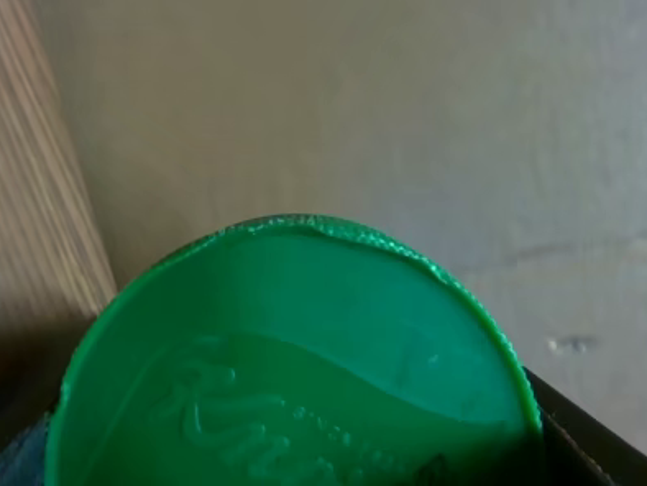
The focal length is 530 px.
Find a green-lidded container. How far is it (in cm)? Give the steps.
Position in the image: (293, 363)
Opposite edges: (76, 350), (513, 350)
Span in pixels = 513 − 76 = 437 px
Real span ≈ 6.0 cm
Depth = focal length × real span / span in pixels = 530 × 6.0 / 437 = 7.3 cm
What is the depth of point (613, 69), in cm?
22.3
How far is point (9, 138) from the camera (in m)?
0.253
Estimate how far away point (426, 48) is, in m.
0.245
